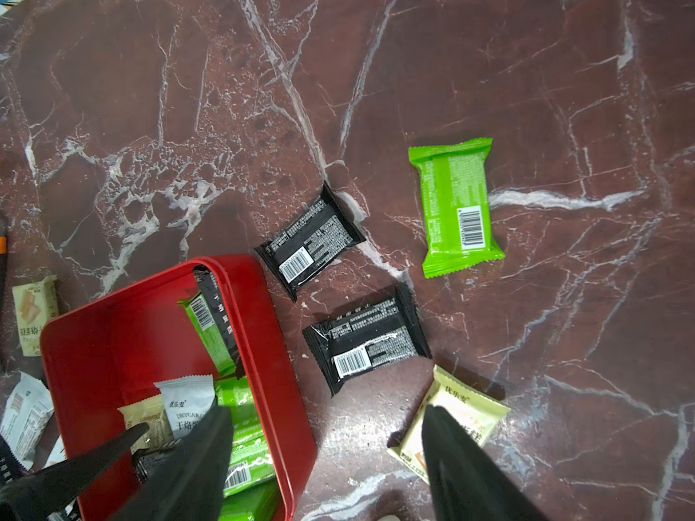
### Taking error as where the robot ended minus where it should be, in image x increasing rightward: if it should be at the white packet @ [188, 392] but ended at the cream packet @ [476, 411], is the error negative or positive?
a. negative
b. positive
b

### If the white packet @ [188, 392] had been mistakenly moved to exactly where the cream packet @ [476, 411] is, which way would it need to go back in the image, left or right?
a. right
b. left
b

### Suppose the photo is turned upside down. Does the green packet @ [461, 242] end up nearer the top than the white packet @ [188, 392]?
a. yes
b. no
b

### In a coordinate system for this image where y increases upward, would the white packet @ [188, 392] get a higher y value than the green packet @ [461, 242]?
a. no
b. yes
a

